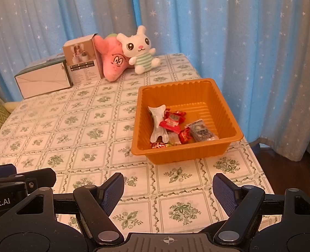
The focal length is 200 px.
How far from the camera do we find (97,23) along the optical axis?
966 millimetres

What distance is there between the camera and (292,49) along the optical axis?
2.815 feet

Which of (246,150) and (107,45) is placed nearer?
(246,150)

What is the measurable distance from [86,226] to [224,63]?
108.6cm

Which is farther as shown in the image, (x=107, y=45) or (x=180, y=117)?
(x=107, y=45)

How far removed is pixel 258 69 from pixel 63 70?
3.133ft

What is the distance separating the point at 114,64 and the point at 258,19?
0.712 metres

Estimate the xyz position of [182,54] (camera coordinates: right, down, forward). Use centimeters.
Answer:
(12.8, -34.7, 94.3)

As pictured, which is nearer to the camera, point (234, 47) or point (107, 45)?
point (107, 45)

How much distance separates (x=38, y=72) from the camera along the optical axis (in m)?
0.766

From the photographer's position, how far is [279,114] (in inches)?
44.45

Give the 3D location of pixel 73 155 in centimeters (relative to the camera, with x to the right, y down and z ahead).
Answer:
(-20.9, 7.4, 49.1)

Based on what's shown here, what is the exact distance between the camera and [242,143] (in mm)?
433

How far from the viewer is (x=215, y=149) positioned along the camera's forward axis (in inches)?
15.55

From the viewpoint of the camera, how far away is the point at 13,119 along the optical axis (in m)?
0.696

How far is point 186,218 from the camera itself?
319 mm

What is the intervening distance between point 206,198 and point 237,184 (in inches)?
2.60
